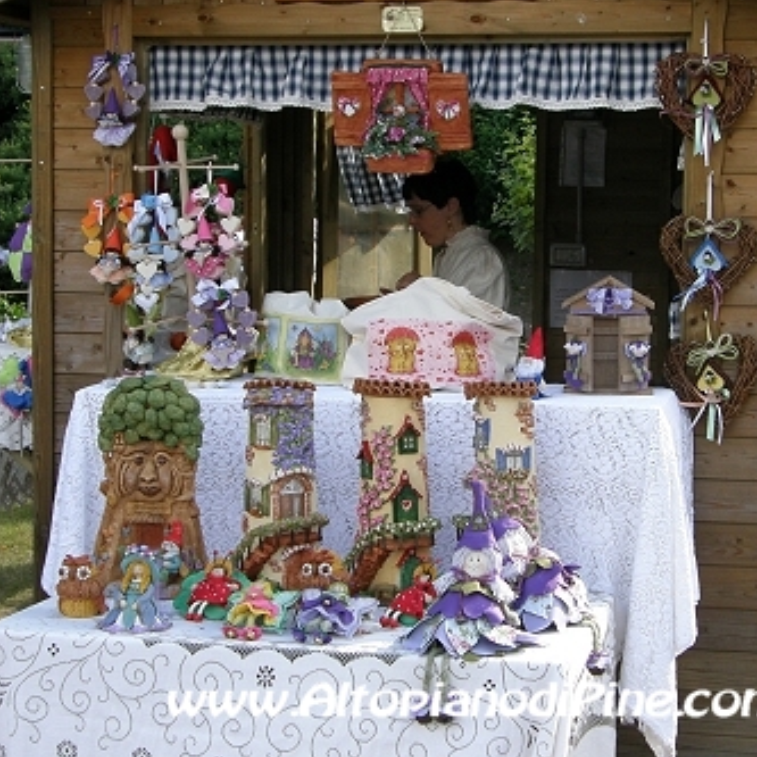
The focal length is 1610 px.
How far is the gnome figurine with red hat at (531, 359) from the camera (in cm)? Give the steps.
Edge pixels: (538, 326), (524, 383)
Physical span ≈ 21.1 cm
Span in pixels = sqrt((538 - 524)^2 + (383 - 326)^2) = 59 px
Distance from the camera = focal length * physical span / span in pixels = 1610 * 21.1 / 59 = 575.8 cm
